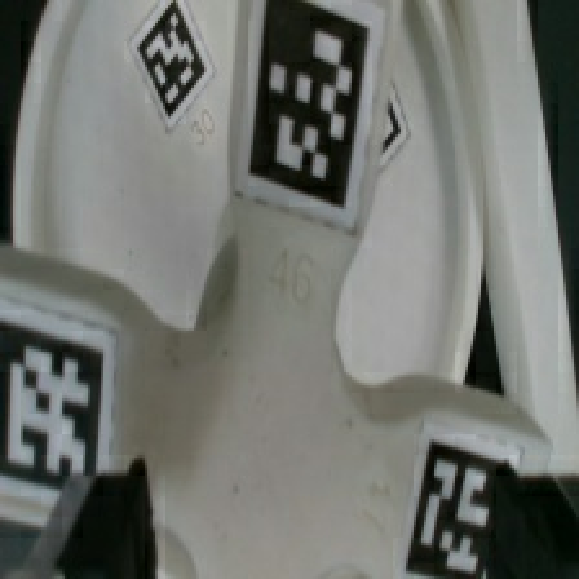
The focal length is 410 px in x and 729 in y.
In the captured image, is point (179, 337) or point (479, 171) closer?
point (179, 337)

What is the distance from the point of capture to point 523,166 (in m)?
0.169

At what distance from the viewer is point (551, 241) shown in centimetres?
17.4

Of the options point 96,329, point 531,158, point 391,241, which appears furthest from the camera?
point 391,241

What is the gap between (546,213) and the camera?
0.564ft

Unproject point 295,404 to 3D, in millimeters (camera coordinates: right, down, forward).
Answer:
(0, 14, 86)

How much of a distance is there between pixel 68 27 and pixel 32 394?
0.115m

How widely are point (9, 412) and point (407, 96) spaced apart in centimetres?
16.1

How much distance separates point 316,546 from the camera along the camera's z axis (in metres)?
0.091

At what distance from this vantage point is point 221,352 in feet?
0.272

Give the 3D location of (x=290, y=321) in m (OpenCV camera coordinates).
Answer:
(-0.001, 0.004, 0.083)

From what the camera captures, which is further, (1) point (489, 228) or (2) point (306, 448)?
(1) point (489, 228)

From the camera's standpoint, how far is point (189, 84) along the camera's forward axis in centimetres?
17.6

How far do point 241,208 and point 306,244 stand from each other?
0.013 meters

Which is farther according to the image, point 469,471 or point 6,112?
point 6,112

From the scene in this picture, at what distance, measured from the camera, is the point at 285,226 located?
0.081 metres

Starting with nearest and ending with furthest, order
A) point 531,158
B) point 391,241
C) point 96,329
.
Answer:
1. point 96,329
2. point 531,158
3. point 391,241

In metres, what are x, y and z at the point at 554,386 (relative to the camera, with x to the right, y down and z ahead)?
(0.118, 0.026, 0.185)

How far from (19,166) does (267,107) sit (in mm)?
139

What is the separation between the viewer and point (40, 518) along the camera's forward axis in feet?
0.281

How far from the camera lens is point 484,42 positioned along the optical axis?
16.2 centimetres

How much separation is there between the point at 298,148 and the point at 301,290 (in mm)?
16
